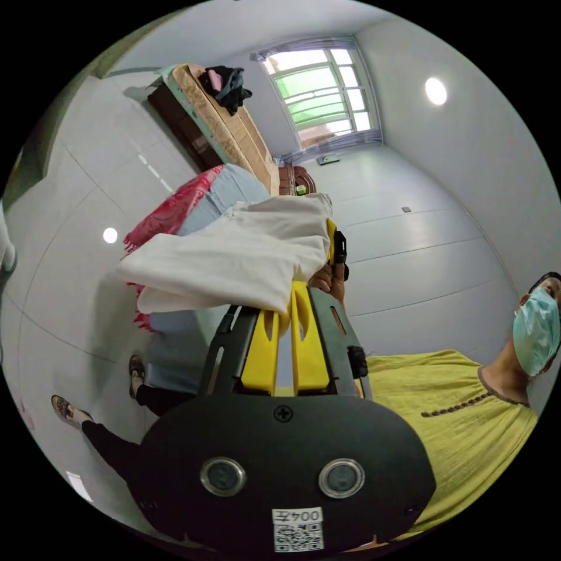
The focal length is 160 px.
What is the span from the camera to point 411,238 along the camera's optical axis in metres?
1.772

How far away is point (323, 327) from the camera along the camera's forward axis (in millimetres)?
84

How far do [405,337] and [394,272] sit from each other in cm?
77.0

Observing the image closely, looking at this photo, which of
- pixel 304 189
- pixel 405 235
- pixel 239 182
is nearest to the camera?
pixel 239 182

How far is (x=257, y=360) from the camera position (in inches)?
2.72

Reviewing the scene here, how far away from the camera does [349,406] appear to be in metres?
0.047

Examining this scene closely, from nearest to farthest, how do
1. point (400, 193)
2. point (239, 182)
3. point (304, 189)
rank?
1. point (239, 182)
2. point (400, 193)
3. point (304, 189)

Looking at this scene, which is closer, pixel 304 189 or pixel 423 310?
pixel 423 310

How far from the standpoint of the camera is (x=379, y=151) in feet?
9.811

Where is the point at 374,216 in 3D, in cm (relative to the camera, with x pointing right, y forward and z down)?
(140.4, 216.0, -106.5)

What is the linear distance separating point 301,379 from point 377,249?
7.471 ft

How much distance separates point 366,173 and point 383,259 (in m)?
2.282

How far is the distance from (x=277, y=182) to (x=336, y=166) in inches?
60.59

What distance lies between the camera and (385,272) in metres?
1.729

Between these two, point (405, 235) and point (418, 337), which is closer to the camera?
point (418, 337)

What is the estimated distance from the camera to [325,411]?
0.046 m

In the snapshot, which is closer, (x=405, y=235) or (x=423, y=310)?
(x=423, y=310)

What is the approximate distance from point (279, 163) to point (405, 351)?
455.5 centimetres

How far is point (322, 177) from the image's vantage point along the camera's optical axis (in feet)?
10.211

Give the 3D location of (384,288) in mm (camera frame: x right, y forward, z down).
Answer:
(1144, 1648, 29)

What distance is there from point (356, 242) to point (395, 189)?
153.4 centimetres

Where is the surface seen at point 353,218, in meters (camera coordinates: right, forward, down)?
(1.090, 2.298, -1.054)

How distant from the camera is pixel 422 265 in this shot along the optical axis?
1.558 meters
